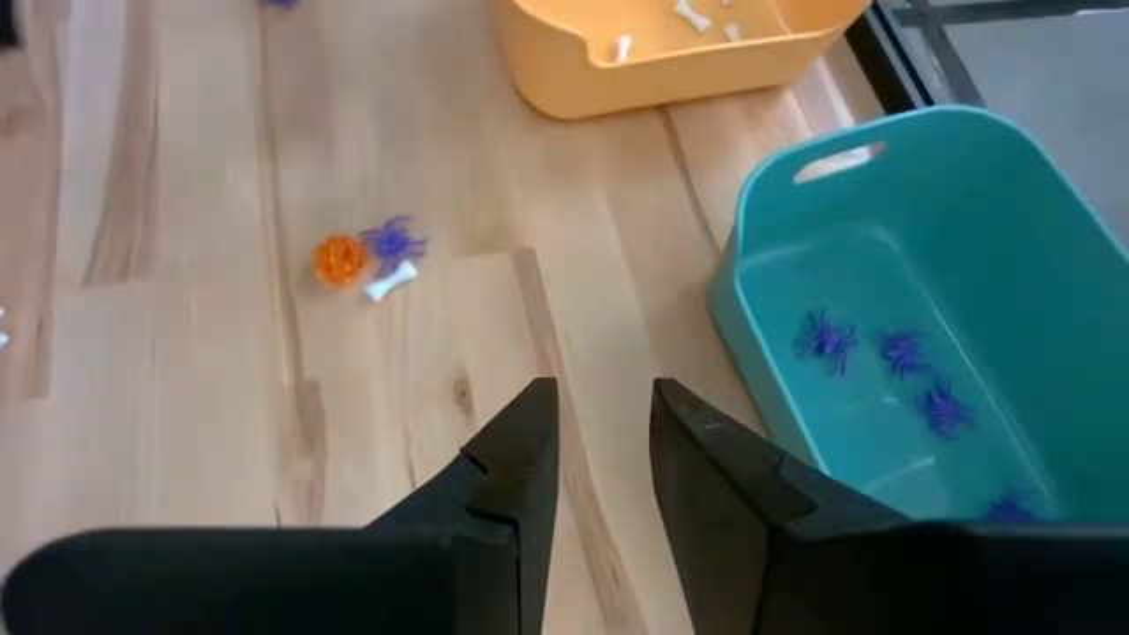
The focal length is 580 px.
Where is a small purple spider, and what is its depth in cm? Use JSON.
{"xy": [946, 413], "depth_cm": 27.2}
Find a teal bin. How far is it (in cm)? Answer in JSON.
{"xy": [942, 244], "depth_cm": 28.5}
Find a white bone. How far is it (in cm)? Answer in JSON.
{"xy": [378, 290], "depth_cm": 26.9}
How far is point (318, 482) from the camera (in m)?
0.24
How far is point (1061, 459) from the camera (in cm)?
25.8
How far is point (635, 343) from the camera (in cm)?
27.4
